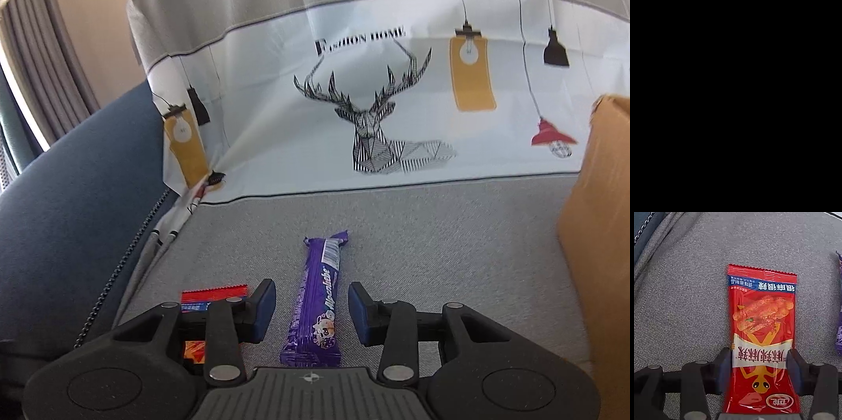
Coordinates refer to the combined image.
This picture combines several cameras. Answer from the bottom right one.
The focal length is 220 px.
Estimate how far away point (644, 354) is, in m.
0.148
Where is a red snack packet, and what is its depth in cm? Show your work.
Position in the image: (762, 340)
Endpoints: (731, 339), (793, 341)
Apparent span = sqrt((793 - 731)^2 + (341 - 339)^2) = 62 px
Actual span: about 4.7 cm
Depth = focal length * actual span / apparent span = 220 * 4.7 / 62 = 16.7 cm
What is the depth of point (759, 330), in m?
0.161
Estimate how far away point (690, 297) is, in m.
0.178
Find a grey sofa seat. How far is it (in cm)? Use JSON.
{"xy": [684, 293], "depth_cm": 17.7}
